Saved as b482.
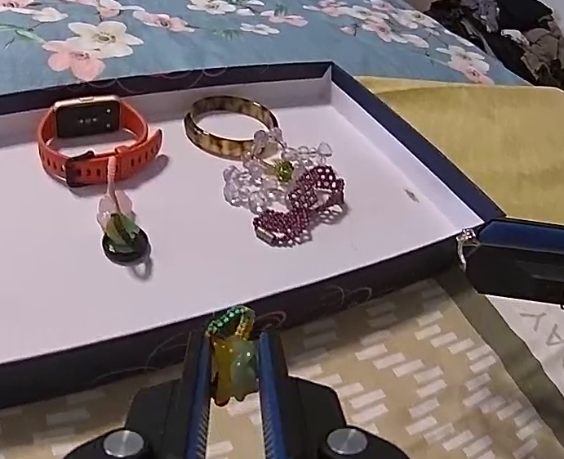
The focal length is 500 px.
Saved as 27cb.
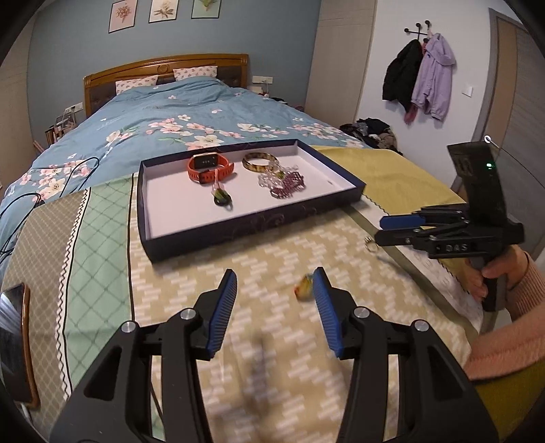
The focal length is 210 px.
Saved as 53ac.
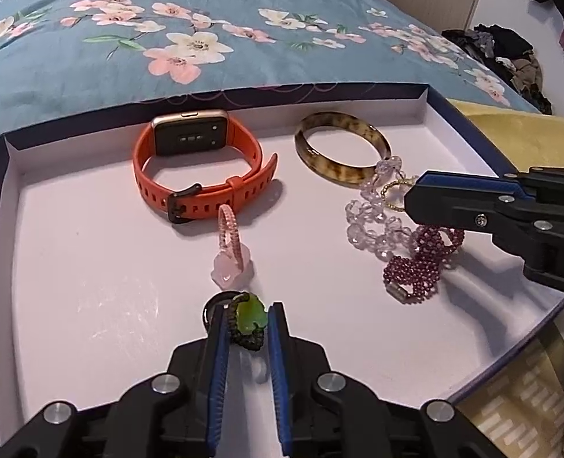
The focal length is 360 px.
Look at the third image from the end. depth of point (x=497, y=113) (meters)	0.45
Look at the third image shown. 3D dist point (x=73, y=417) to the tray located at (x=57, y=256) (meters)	0.10
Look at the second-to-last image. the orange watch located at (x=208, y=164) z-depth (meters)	0.33
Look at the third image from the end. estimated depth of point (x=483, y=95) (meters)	0.46
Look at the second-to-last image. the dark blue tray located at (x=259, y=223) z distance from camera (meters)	0.22
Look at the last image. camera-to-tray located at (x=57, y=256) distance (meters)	0.14
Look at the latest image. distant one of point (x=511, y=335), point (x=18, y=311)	point (x=511, y=335)
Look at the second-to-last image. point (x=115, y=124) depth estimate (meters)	0.69
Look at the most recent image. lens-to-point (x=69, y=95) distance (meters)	0.31
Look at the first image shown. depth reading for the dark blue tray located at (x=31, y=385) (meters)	0.16
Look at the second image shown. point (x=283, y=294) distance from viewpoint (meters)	0.18
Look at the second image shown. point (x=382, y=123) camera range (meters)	1.53
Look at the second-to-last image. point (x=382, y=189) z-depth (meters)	0.35
